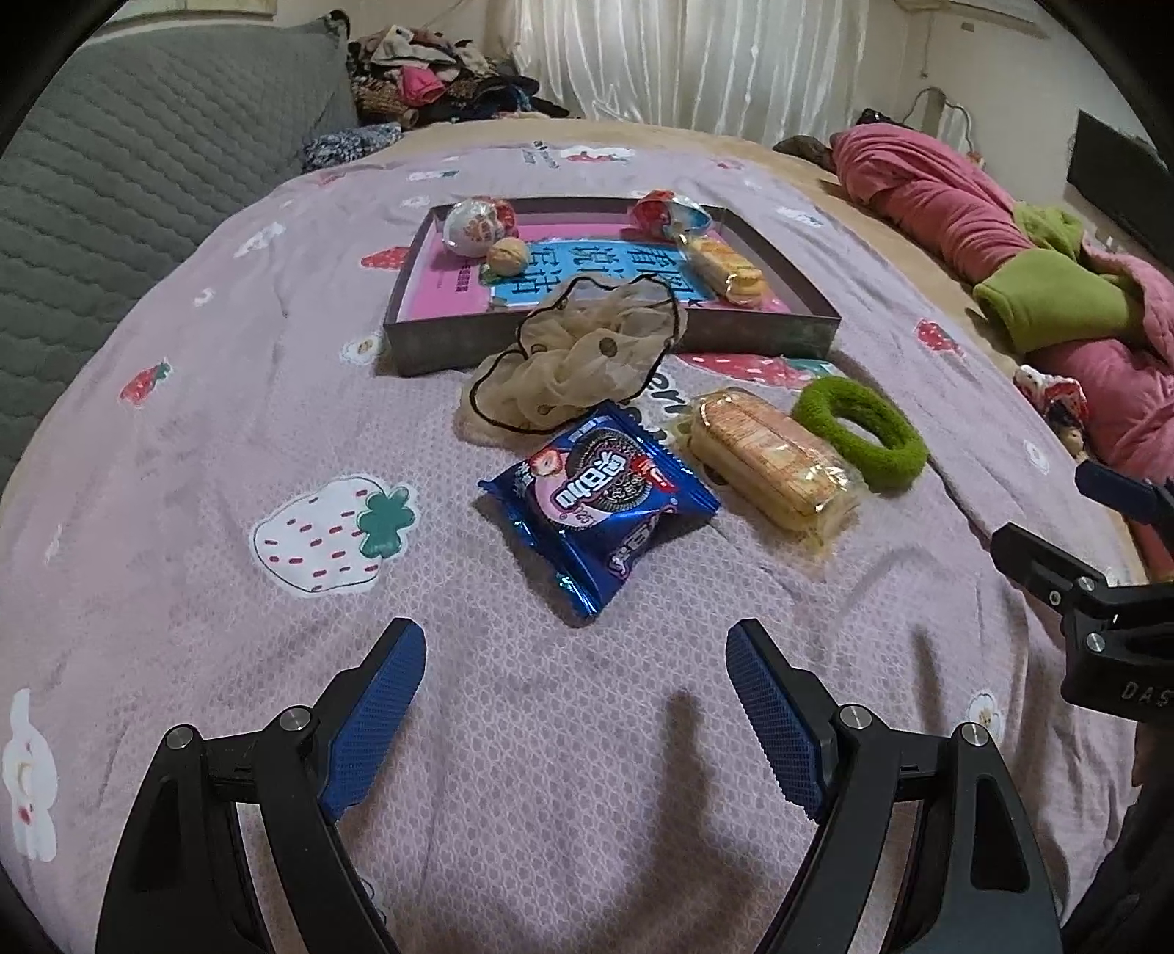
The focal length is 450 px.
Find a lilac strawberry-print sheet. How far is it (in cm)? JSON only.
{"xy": [230, 501], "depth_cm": 17.3}
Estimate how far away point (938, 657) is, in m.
0.138
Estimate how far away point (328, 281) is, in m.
0.315
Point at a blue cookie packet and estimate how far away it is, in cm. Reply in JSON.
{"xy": [588, 501], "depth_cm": 16.1}
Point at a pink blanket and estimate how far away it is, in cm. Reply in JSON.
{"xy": [874, 177], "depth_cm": 58.4}
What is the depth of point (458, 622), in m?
0.150
